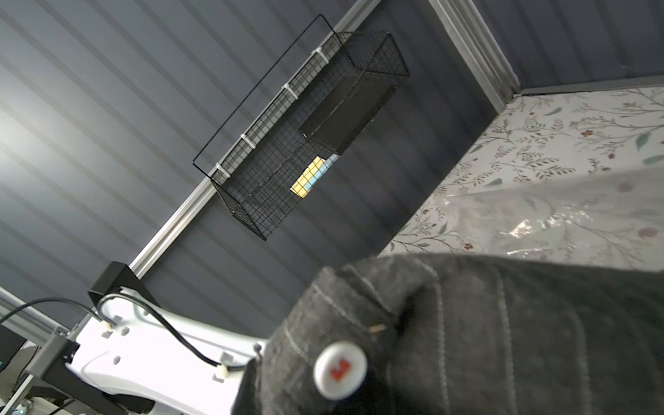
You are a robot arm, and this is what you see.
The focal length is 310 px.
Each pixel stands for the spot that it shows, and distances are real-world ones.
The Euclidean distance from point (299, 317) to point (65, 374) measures 10.0 inches.
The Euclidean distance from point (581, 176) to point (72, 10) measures 33.5 inches.
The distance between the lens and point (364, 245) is 29.7 inches.
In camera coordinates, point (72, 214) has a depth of 20.0 inches.
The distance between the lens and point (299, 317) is 2.8 inches.
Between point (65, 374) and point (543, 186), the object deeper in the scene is point (543, 186).
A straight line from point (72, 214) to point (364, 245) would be 24.1 inches long.
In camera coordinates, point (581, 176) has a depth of 21.3 inches.
